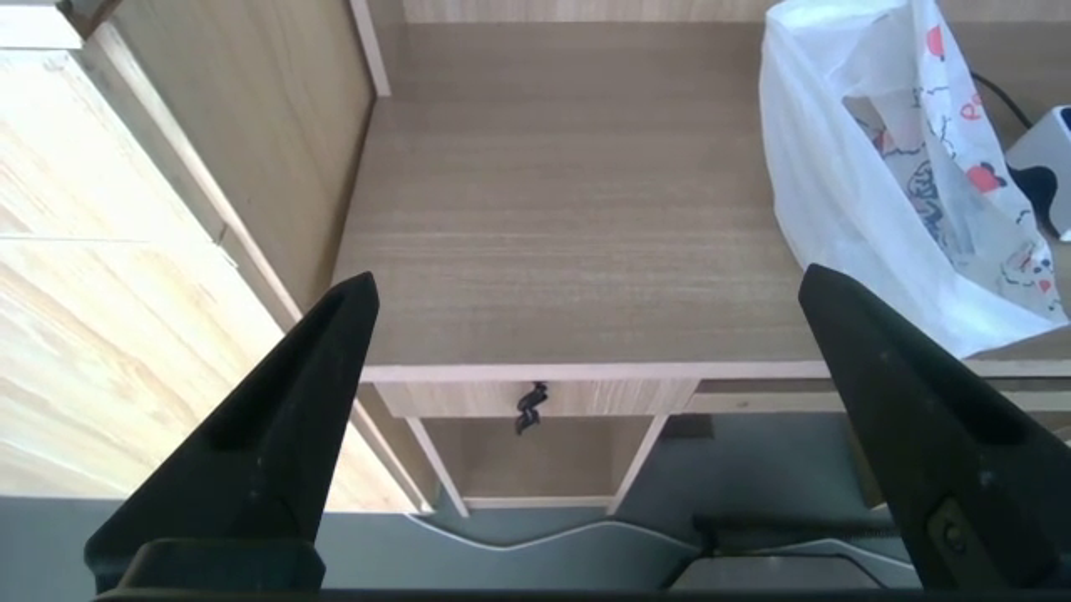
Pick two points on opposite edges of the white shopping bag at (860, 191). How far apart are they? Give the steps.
Actual span ≈ 20.7 cm
Endpoints: (782, 227), (991, 132)
Apparent span = sqrt((991 - 782)^2 + (227 - 132)^2) = 230 px
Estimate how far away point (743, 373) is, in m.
0.434
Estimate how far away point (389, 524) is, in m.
1.030
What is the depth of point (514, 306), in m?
0.453
